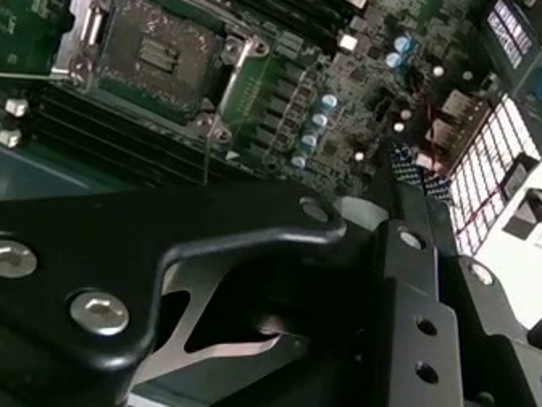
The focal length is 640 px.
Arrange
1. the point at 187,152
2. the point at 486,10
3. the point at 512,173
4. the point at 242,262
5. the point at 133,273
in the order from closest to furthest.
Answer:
the point at 133,273 < the point at 242,262 < the point at 512,173 < the point at 486,10 < the point at 187,152

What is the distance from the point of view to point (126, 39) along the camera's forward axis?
0.354 meters

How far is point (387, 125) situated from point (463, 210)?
0.305ft

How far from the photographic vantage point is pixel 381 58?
33.8 centimetres

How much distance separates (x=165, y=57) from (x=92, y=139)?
69 mm

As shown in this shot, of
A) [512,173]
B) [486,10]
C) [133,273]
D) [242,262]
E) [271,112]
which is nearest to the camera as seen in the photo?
[133,273]

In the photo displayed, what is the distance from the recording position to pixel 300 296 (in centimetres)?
11.1

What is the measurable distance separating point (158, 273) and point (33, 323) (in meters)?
0.018

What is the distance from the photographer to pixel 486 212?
234 millimetres

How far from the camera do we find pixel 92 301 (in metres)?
0.075

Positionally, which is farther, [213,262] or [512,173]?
[512,173]

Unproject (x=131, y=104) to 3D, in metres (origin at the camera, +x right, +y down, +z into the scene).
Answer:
(-0.076, -0.055, 0.373)

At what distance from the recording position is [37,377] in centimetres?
7.0

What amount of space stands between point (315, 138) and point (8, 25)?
0.567 ft

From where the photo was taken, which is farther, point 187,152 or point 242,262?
point 187,152

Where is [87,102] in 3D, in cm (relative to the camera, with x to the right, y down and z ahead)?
(-10.1, -5.6, 37.6)

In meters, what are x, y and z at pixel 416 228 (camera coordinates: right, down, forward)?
(0.029, 0.005, 0.125)

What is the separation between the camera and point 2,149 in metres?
0.394

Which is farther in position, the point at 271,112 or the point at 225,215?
the point at 271,112

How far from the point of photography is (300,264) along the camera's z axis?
108 mm

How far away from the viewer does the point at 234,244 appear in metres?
0.097

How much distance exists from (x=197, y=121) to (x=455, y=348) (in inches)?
11.58

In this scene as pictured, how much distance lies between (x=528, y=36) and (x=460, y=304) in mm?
169
